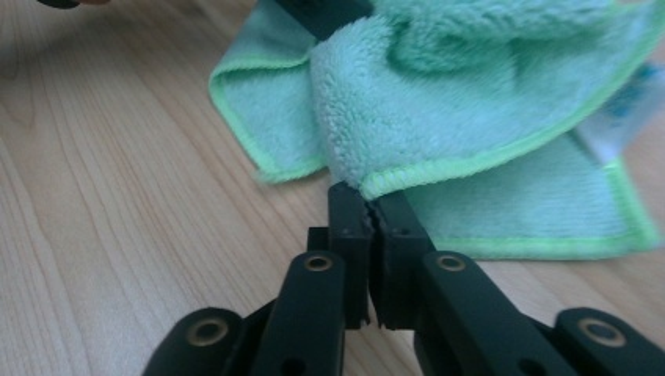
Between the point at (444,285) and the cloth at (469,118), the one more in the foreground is the point at (444,285).
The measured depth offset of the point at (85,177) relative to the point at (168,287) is 2.4 cm.
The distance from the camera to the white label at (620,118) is 10.9 cm.
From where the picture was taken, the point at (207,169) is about 14.0 cm away.
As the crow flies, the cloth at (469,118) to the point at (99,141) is 15.4 cm.
